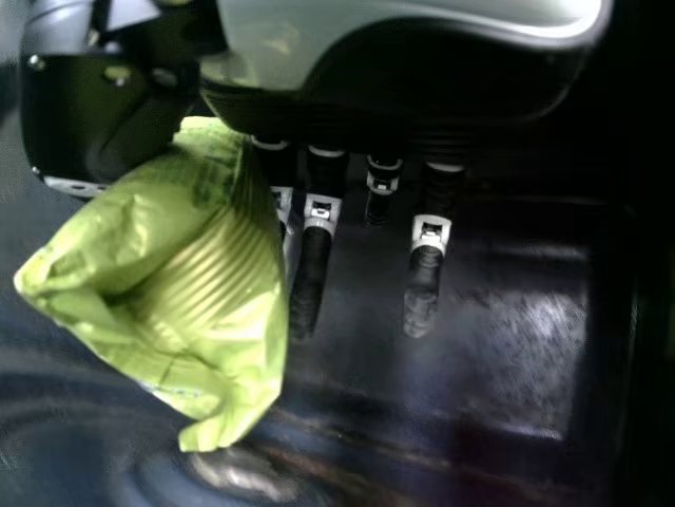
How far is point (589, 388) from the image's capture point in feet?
0.66

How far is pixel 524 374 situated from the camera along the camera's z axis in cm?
22.5

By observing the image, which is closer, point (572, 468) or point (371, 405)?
point (572, 468)

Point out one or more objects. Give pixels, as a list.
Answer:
- biscuit packet (216, 285)

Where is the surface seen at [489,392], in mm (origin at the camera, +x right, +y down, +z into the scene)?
(90, 107, 230)

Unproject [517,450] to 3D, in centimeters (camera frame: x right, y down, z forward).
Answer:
(10.5, 14.1, 20.6)

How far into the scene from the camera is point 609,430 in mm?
181

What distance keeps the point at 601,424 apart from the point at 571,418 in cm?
2.1

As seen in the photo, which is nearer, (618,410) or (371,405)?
(618,410)

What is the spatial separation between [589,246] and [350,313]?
18.0cm

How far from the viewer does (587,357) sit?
208 mm

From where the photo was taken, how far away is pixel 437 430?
234 millimetres

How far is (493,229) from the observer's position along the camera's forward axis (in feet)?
0.85

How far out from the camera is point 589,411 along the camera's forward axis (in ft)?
0.64

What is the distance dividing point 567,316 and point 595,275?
33 mm

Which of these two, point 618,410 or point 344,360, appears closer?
point 618,410

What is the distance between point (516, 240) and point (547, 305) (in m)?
0.05

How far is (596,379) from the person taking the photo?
200 millimetres
